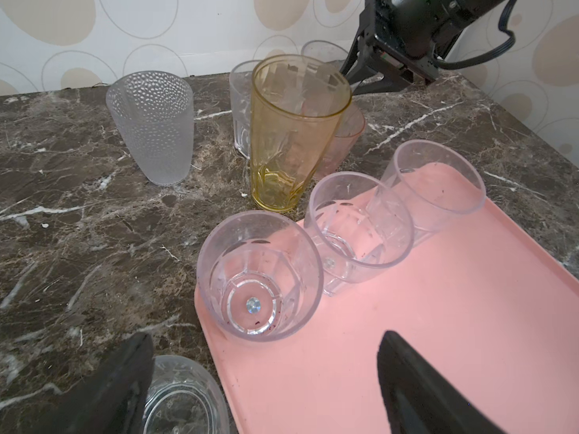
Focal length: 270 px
Q1. Left or right: which direction should I push the frosted whitish dimpled tumbler at pixel x=149, y=99 to close its gap with the photo's centre line?
A1. right

Q2. If you scanned the image starting at its left edge, which would you reach last, the tall amber-yellow translucent tumbler at pixel x=291, y=127 or the frosted whitish dimpled tumbler at pixel x=149, y=99?
A2. the tall amber-yellow translucent tumbler

Q3. If the image were flipped top to bottom before planning, on which side, right or left, would the salmon-pink rectangular tray at pixel x=523, y=339 appear?
A3. right

